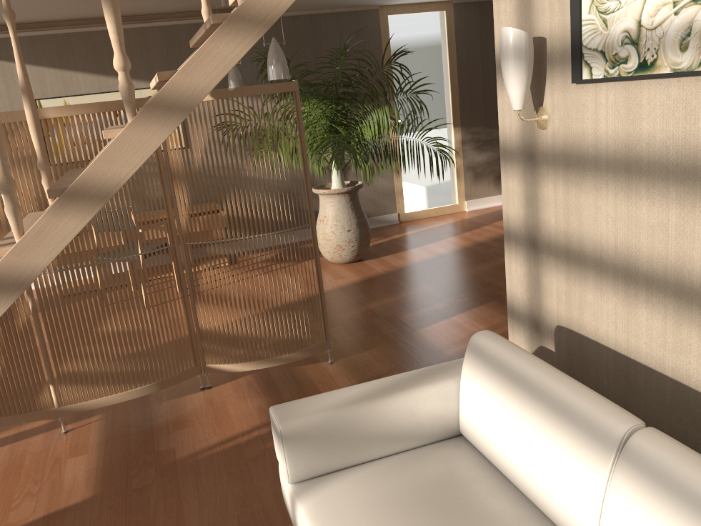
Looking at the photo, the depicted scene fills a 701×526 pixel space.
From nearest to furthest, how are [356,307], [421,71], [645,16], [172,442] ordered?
[645,16] → [172,442] → [356,307] → [421,71]

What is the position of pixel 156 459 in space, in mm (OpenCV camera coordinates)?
(-909, 920, 2973)

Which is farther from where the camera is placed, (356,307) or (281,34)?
(281,34)

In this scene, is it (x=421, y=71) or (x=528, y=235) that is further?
(x=421, y=71)

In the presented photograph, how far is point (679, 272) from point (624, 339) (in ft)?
1.13

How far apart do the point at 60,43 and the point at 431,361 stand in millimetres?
4725

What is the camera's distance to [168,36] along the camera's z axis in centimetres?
622

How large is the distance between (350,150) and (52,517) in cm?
320

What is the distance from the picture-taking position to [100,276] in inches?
126

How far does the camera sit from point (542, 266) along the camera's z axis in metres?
2.41

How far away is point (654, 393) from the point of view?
6.45ft

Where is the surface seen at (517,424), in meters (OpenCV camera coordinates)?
(0.48, 0.46, 1.83)

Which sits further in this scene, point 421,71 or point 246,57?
point 421,71

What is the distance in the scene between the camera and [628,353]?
2.04 metres

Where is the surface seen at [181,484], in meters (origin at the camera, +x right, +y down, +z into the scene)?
(-0.73, 0.96, 2.75)

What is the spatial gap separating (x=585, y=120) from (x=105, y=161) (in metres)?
1.57

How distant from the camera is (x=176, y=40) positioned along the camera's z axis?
20.5 ft

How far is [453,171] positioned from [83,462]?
557 cm

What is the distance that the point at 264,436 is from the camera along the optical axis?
10.1ft

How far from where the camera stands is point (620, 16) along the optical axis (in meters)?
1.79

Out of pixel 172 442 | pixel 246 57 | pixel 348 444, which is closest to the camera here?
pixel 348 444

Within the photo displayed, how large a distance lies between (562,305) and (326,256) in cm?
372

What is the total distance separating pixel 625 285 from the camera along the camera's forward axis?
2000 millimetres
